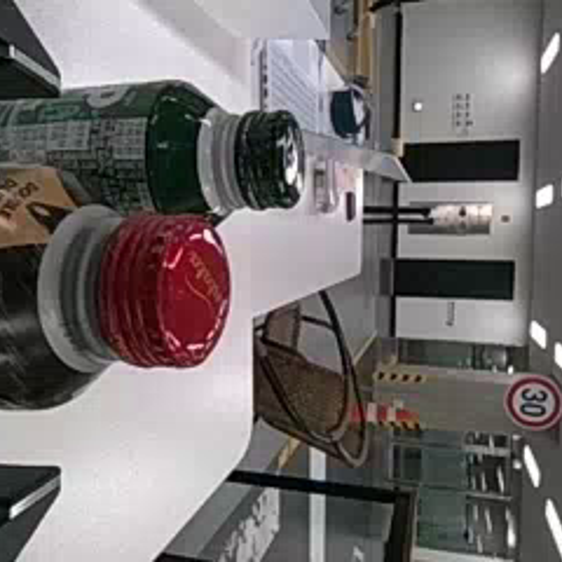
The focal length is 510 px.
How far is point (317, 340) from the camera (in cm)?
484.5
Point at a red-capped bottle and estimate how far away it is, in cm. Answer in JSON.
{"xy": [43, 286], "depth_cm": 12.0}
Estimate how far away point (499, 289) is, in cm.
986.1
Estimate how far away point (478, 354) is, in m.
10.087
